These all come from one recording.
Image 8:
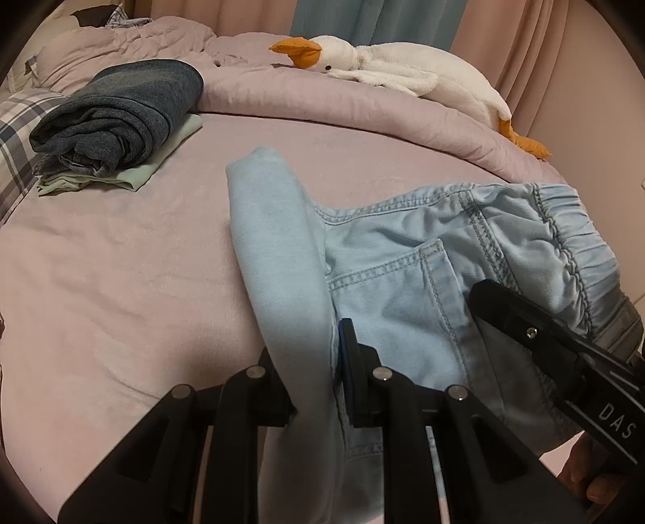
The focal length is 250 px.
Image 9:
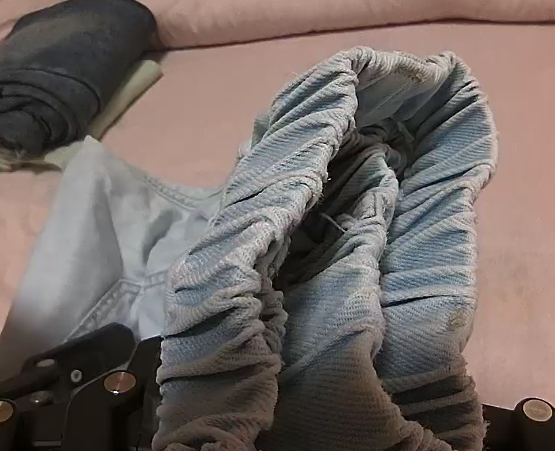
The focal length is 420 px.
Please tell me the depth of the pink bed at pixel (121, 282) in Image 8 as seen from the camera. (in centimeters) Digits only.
13.9
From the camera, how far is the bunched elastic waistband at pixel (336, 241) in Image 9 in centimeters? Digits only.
8.6
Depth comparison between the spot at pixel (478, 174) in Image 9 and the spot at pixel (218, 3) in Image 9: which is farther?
spot at pixel (218, 3) in Image 9
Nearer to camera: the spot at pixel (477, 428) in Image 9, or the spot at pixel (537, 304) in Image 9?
spot at pixel (477, 428) in Image 9
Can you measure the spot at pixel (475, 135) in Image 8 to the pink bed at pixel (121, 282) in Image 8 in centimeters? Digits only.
59.4
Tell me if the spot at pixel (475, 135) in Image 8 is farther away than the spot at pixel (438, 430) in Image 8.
yes
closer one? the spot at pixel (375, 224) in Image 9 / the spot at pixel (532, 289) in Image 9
spot at pixel (375, 224) in Image 9
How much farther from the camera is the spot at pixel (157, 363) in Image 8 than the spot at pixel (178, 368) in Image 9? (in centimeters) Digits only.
4.8
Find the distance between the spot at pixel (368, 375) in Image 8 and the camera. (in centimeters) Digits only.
7.8
